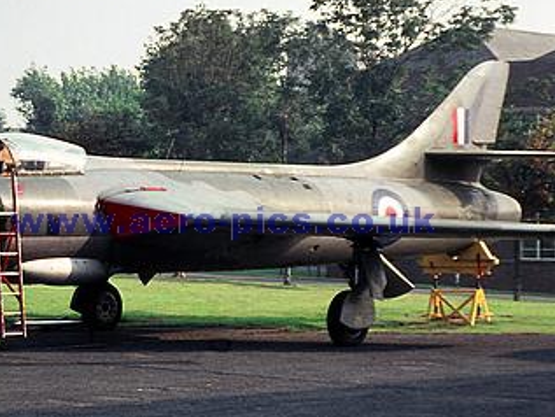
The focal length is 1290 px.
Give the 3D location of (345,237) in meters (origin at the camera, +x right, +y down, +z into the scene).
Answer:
(1.12, 0.48, 21.26)

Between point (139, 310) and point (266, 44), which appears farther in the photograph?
point (266, 44)

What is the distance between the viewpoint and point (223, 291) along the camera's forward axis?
33.8 metres

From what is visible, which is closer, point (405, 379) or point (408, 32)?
point (405, 379)

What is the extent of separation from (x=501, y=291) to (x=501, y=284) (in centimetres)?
180

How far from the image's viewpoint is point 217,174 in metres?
22.5

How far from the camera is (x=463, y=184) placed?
25.9 m

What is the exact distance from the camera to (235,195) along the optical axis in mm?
21817

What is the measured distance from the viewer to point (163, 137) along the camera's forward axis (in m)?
62.6

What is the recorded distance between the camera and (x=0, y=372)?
15794mm

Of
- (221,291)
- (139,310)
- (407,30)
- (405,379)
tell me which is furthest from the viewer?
(407,30)

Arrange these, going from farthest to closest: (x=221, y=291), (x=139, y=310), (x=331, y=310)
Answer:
1. (x=221, y=291)
2. (x=139, y=310)
3. (x=331, y=310)

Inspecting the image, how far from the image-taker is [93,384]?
14.6 m

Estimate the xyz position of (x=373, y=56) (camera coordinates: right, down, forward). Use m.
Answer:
(4.18, -6.59, 56.13)

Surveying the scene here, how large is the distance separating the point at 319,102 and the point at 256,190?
112 feet

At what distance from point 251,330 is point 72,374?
26.3 ft

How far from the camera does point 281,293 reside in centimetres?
3431

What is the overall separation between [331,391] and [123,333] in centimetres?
840

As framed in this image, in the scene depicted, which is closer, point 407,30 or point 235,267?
point 235,267

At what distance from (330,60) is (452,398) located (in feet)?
145

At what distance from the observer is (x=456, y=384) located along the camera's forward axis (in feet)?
49.5

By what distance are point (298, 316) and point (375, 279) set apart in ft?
20.1

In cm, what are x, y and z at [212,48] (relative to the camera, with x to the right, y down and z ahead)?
(-325, -804, 6443)
